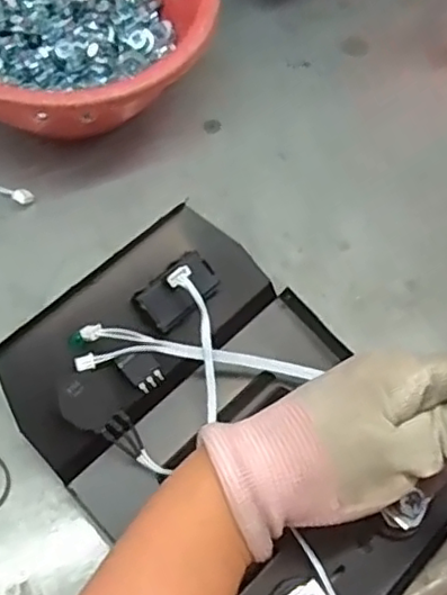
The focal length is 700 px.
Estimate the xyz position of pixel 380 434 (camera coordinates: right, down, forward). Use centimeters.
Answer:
(6.1, 5.4, 27.6)

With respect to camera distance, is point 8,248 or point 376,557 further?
point 8,248

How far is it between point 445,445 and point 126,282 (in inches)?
6.53

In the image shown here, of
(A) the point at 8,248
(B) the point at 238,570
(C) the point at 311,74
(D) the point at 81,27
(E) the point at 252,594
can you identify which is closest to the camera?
(B) the point at 238,570

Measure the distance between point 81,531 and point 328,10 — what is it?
402 millimetres

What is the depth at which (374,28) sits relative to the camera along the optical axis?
513mm

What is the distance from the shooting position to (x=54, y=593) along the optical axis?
321mm

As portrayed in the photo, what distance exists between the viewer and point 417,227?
435mm

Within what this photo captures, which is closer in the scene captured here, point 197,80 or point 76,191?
point 76,191

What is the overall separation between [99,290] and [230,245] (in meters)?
0.075

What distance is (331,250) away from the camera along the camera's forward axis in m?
0.420

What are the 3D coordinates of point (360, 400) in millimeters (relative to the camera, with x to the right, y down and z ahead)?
(54, 41, 279)

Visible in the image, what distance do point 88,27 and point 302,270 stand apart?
20.3 cm

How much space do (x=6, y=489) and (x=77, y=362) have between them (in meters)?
0.073

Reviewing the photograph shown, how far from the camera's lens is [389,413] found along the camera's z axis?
0.280 metres

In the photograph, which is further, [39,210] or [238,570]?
[39,210]

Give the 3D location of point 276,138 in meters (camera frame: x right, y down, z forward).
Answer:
(0.034, -0.102, 0.452)

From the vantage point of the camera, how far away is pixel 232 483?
0.272 metres

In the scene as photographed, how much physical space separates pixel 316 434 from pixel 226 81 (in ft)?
0.909

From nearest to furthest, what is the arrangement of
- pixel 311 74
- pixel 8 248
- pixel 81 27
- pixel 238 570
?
pixel 238 570
pixel 8 248
pixel 81 27
pixel 311 74

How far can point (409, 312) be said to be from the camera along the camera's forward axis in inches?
16.32

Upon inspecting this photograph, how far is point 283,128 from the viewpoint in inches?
18.05

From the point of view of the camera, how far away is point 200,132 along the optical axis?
44.7 centimetres
